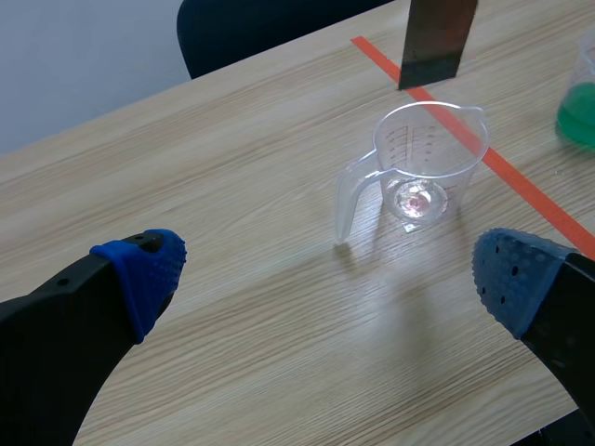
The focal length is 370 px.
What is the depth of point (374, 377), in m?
0.286
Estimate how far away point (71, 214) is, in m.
0.449
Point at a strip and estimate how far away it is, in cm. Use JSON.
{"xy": [544, 204], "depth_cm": 34.5}
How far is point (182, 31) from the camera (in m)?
0.602
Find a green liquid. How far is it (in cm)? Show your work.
Position in the image: (577, 109)
Edges: (576, 85), (576, 140)
Size in pixels = 140 - 85 = 55 px
True size ≈ 5.5 cm
Depth = focal length · true size / size in pixels = 370 · 5.5 / 55 = 37.0 cm
